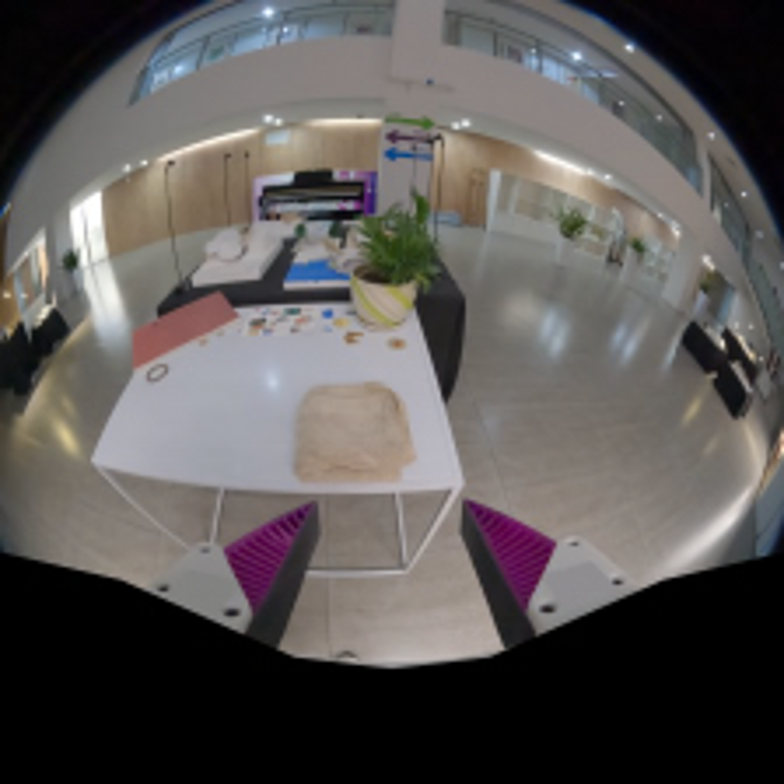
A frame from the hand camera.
In terms of width, is the beige towel @ (362,432) larger than 8.5 cm? Answer: Yes
If the beige towel @ (362,432) marks the destination, how far should the potted green plant @ (397,250) travel left/right, up/down and forward/back as the camera sees it? I need it in cm. Use signs: + is right and up and forward. Answer: (-6.5, -40.5, -12.2)
